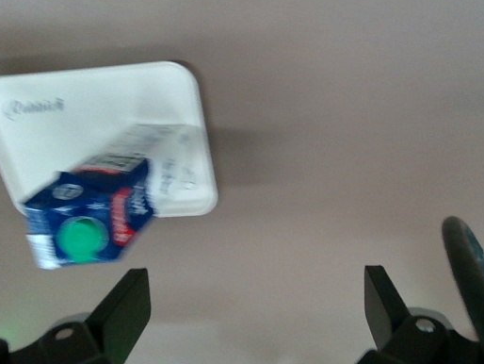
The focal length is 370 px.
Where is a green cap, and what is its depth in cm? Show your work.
Location: (81, 239)
Endpoints: (65, 223), (95, 253)
Size in the image = sqrt((95 - 65)**2 + (253 - 223)**2) = 42 px
True size ~ 3.6 cm
Distance = focal length * true size / size in the image = 370 * 3.6 / 42 = 31.7 cm
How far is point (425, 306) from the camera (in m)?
0.580
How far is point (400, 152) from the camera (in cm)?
48.2
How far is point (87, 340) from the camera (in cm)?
10.0
